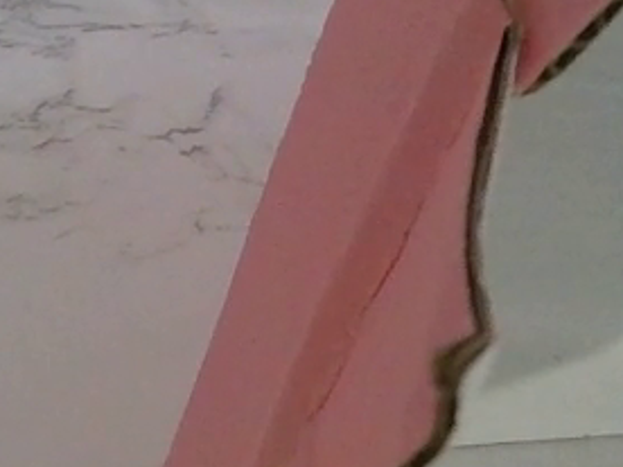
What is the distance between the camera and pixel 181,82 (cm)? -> Roughly 23.7 cm from the viewpoint.
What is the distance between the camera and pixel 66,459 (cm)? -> Roughly 15.8 cm from the viewpoint.
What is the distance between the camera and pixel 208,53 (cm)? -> Roughly 24.9 cm from the viewpoint.
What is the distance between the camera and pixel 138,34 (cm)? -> Roughly 24.4 cm from the viewpoint.
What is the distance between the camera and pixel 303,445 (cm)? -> Roughly 9.3 cm from the viewpoint.
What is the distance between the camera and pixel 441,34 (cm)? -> Roughly 7.6 cm from the viewpoint.
